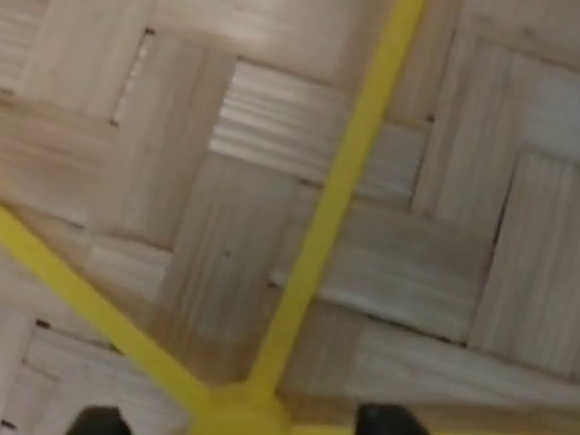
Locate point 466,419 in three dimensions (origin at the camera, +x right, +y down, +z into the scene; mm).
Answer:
(23, 27, 146)

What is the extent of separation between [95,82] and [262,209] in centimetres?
2.9

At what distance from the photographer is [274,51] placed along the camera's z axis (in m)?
0.148

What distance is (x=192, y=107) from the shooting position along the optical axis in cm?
14.7

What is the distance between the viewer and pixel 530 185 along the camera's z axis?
0.494ft

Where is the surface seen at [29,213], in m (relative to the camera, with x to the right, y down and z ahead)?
(-0.035, -0.001, 0.146)

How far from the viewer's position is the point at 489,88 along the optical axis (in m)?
0.151

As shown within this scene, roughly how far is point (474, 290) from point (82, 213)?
0.177 ft

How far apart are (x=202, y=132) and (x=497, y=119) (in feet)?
0.133

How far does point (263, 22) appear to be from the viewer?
0.149 m

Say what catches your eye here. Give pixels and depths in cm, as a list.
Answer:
- lid (215,133): 14.6 cm

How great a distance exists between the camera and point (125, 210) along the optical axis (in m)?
0.145

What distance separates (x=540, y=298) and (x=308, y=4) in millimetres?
51

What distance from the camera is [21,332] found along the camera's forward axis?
144 mm

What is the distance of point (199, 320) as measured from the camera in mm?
143
